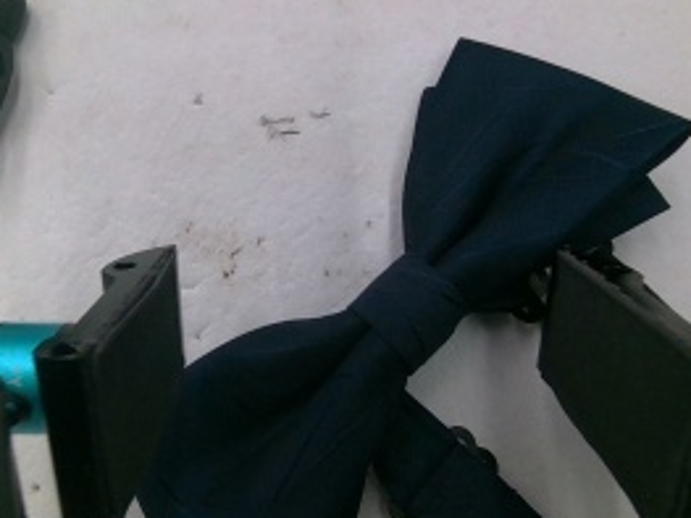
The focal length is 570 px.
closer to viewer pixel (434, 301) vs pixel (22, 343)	pixel (22, 343)
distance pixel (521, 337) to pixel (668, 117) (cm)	4.9
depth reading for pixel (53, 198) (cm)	13.2
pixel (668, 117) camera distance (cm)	10.3
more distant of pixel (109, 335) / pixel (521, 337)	pixel (521, 337)
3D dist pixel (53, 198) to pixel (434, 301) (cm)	9.3
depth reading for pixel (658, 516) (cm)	7.3
